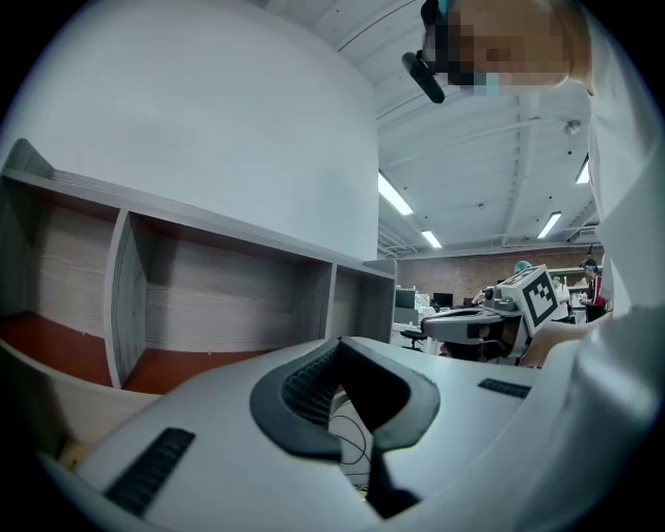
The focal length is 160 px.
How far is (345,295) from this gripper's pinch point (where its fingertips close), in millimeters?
396

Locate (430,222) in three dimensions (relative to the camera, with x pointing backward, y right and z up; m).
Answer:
(-3.215, 2.222, 0.969)

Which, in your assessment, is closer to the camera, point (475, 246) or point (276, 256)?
point (276, 256)

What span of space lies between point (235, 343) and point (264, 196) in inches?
13.26

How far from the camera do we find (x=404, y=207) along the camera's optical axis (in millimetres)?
2243

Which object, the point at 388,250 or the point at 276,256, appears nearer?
the point at 276,256

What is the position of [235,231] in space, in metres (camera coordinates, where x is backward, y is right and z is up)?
(-0.181, -0.128, 0.044)

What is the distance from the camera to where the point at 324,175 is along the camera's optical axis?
0.481 m

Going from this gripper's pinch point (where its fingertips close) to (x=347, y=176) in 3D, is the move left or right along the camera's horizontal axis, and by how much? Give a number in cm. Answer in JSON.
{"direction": "right", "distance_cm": 4.4}

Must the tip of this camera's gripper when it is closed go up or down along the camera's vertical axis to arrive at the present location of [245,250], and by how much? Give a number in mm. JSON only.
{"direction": "up", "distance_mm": 79}

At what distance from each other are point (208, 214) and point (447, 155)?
2.482 metres

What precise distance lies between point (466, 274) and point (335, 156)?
5.314 m

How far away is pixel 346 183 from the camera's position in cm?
55.3

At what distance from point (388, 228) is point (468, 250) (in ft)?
8.695

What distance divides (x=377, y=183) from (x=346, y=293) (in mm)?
574

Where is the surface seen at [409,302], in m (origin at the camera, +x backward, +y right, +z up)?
(-2.562, 1.333, -0.672)

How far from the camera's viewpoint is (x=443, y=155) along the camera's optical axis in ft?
4.982

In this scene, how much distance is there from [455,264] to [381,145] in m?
4.367

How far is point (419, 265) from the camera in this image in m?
4.929

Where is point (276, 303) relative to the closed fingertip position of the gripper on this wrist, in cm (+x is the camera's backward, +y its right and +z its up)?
(-23.4, -14.0, -3.7)

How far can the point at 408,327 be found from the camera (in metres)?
2.380

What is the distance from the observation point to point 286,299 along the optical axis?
0.361 metres

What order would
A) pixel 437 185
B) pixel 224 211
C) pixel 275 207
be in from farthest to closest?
pixel 437 185, pixel 275 207, pixel 224 211

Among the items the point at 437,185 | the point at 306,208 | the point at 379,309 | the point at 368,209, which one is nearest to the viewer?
the point at 306,208

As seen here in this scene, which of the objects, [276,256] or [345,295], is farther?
[345,295]

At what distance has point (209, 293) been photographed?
253 mm

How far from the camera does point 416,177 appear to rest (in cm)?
201.5
